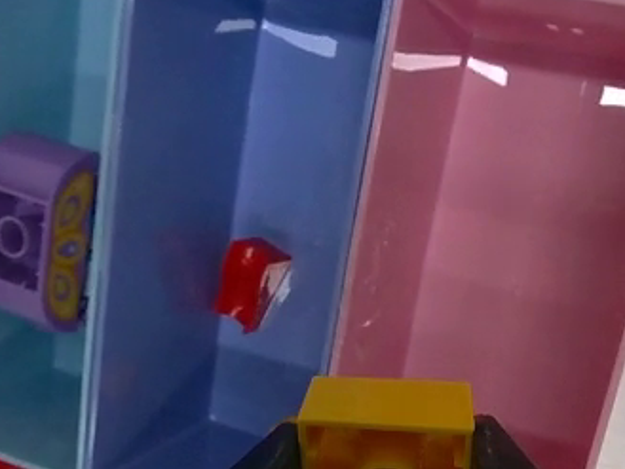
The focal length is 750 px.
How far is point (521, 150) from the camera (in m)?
0.242
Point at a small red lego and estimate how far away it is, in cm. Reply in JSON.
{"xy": [253, 285], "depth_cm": 26.4}
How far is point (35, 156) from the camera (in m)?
0.235
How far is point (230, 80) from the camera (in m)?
0.250
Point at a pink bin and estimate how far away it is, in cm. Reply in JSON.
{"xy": [536, 105], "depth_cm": 23.8}
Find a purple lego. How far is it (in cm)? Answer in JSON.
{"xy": [35, 181], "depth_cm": 23.3}
